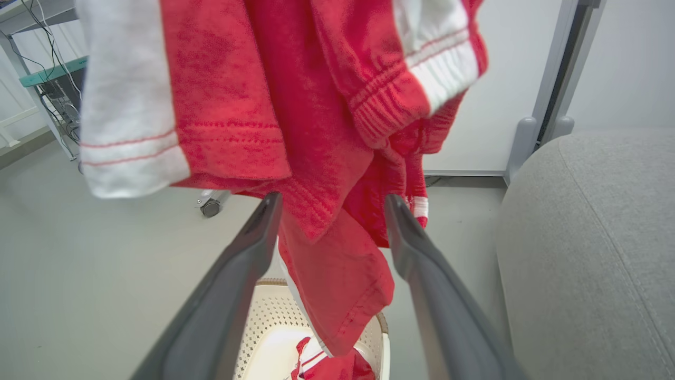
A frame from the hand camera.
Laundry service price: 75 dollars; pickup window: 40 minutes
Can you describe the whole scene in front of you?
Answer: Red cloth items with white trim hang in front of your gripper, above a pale perforated basket that already has some red and white fabric in it. The floor is a plain grey, with a rounded grey upholstered piece on the right. In the background there are white panels and a rack or table with cables at the upper left.
Which of the point at x=493, y=174 and the basket at pixel x=264, y=317 is at the front, depth-wise?
Answer: basket at pixel x=264, y=317
Any idea how far the point at x=581, y=316 is from the basket at pixel x=264, y=317, in centimetres? Digits only.
Answer: 49.0
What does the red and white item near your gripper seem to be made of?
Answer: Soft fabric
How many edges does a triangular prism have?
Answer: A triangular prism has nine edges.
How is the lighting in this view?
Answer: Bright and fairly even
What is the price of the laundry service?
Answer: The laundry service costs 75 dollars.
